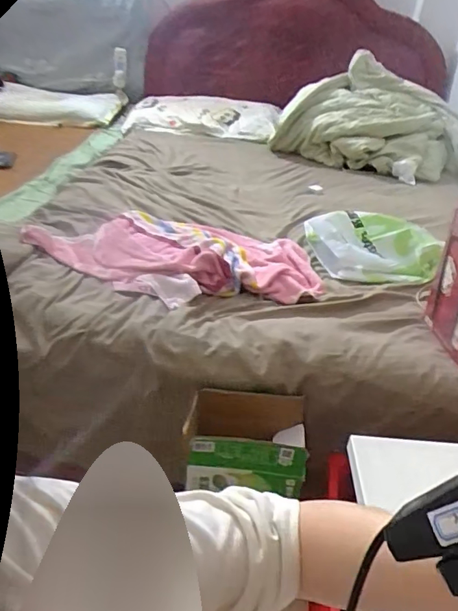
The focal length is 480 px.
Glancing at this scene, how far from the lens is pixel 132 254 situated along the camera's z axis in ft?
3.501

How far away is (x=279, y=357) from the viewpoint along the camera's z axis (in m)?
0.817

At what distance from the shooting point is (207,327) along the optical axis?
2.921 ft

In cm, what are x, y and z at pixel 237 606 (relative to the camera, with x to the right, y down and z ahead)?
(0.6, 20.5, 32.9)

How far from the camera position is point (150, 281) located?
992 mm

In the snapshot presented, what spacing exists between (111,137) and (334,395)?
167.3cm

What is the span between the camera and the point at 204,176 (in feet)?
5.620

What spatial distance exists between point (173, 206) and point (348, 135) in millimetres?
800

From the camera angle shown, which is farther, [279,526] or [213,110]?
[213,110]

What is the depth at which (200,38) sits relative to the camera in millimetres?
2194

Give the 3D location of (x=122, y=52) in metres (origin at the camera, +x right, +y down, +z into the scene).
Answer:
(-0.515, -1.231, 2.351)

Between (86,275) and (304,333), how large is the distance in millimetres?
483

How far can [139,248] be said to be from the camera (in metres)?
1.072

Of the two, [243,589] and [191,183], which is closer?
[243,589]

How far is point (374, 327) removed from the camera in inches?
36.57

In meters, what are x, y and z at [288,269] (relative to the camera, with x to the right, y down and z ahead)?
(0.130, -0.079, 1.063)

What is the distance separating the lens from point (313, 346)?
843 millimetres

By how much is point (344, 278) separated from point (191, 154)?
3.196 feet

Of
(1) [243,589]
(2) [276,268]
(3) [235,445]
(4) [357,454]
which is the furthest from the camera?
(2) [276,268]

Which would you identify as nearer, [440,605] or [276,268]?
[440,605]

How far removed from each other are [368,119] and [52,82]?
5.675 feet

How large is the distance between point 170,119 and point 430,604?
2136 millimetres

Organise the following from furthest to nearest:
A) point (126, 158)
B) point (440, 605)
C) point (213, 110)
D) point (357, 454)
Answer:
1. point (213, 110)
2. point (126, 158)
3. point (357, 454)
4. point (440, 605)
